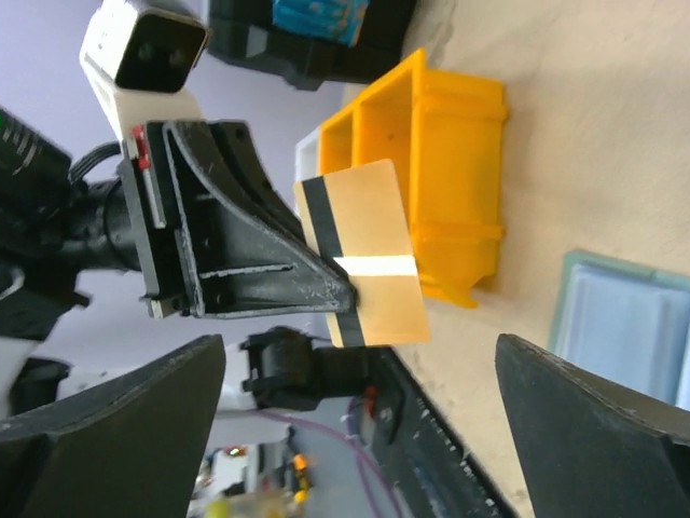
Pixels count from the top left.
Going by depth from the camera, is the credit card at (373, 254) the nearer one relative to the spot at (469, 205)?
yep
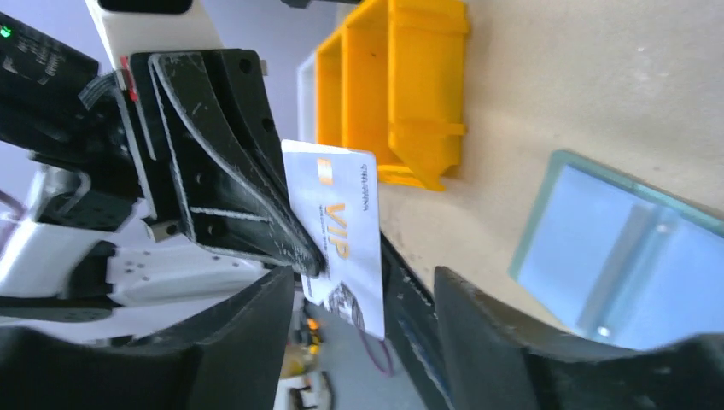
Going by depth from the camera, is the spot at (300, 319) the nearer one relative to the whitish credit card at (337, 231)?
nope
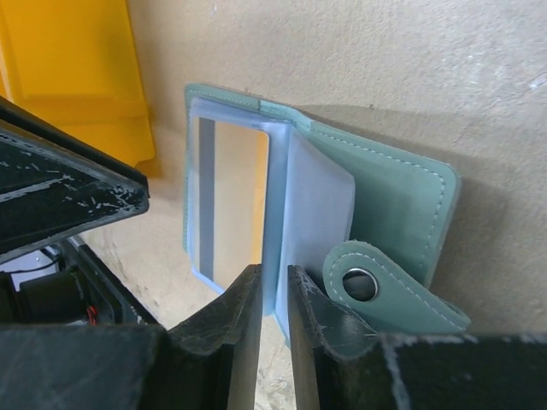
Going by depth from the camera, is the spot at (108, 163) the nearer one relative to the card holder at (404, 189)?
nope
